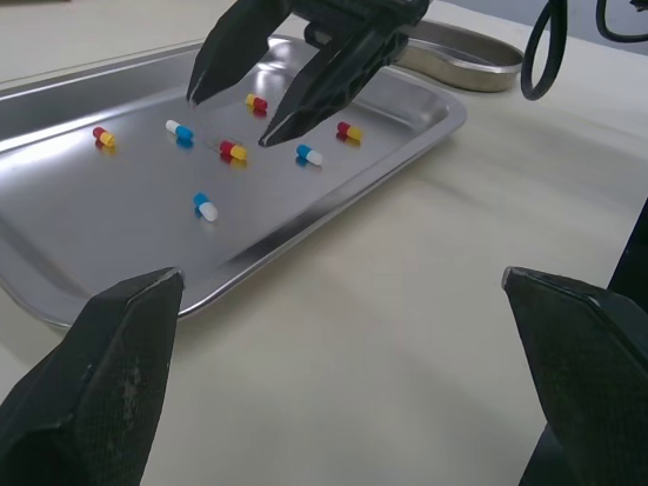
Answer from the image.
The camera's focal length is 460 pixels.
Prompt: Roughly how far is the surface at (352, 450) from the surface at (389, 185) in the actual scene? (in cm)
Response: approx 16.8 cm

Prompt: For this image, determine the depth of the surface at (522, 481). (in cm)
Response: 15.4 cm, roughly.

Prompt: If I'm looking through this camera, how far away is the surface at (80, 135)? (in cm)
Response: Around 28.7 cm.

Prompt: Tell me the distance from the viewpoint to the surface at (646, 144). (in cm)
Response: Roughly 38.4 cm from the viewpoint.

Prompt: Give me the depth of the surface at (352, 450). (in cm)
Response: That's 15.3 cm.

